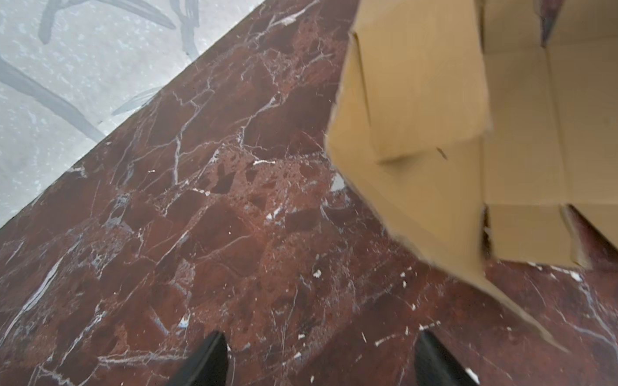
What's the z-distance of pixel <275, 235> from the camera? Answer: Approximately 26.4 cm
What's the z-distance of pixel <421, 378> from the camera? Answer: Approximately 9.0 cm
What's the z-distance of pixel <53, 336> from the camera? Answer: Approximately 31.4 cm
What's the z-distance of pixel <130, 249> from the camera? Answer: Approximately 33.2 cm
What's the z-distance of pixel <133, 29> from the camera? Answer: Approximately 45.9 cm
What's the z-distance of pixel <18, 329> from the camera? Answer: Approximately 34.1 cm
